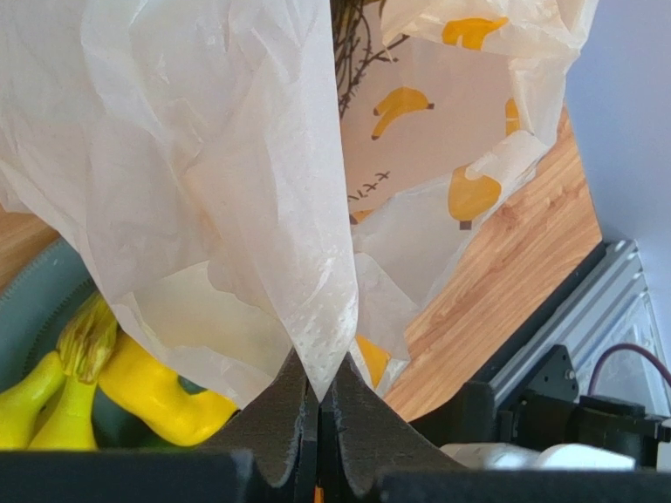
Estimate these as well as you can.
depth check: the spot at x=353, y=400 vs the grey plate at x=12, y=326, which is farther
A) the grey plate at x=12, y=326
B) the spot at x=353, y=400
A
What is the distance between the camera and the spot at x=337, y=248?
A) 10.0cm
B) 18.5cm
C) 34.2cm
A
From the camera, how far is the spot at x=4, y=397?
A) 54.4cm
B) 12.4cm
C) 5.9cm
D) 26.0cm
D
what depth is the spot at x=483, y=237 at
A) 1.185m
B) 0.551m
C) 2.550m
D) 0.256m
B
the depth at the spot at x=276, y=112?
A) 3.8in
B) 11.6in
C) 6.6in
A
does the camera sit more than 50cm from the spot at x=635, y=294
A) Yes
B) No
A
